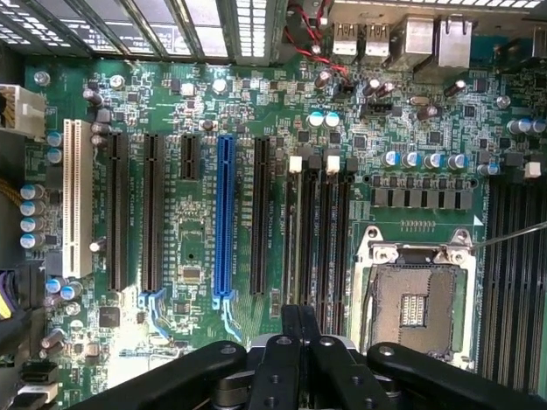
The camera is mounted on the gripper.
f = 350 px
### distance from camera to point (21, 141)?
19.3cm.

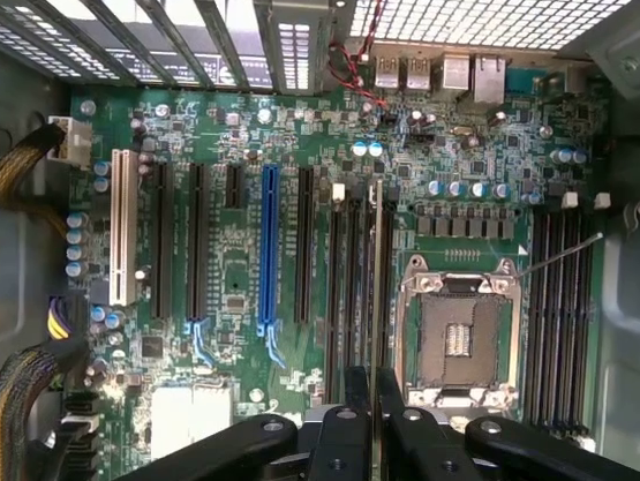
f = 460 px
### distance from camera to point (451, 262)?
27.3cm.

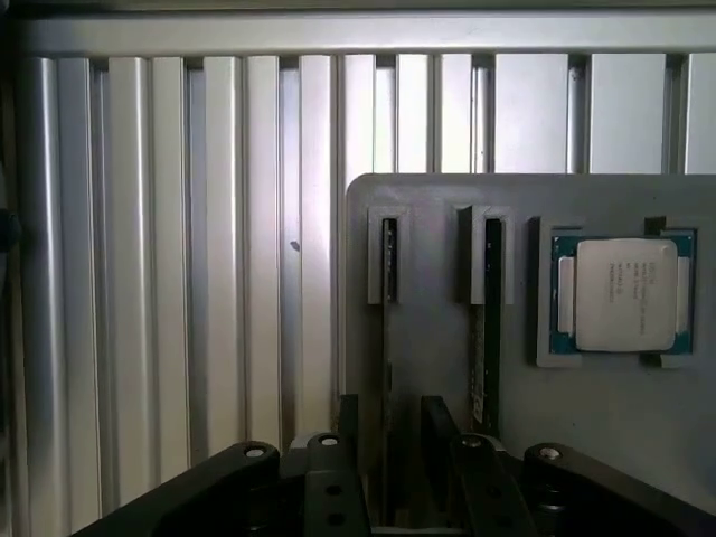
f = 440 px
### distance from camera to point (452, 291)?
17.7cm.

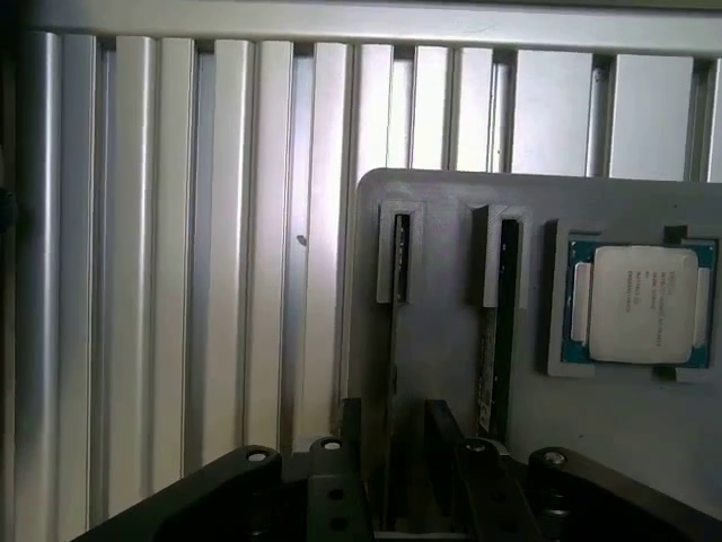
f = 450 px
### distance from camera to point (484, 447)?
10.7cm.

